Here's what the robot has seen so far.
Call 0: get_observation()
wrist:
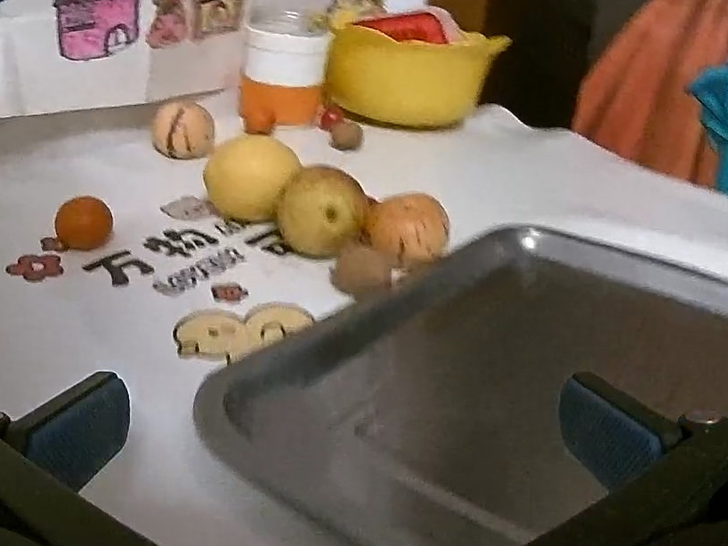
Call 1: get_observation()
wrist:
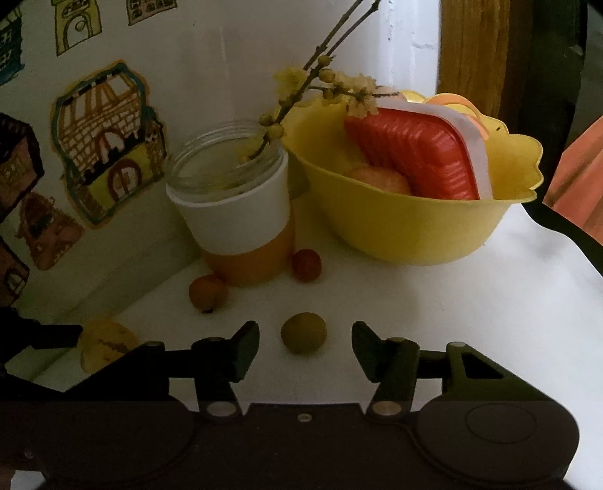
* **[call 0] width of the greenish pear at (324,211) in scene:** 0.048 m
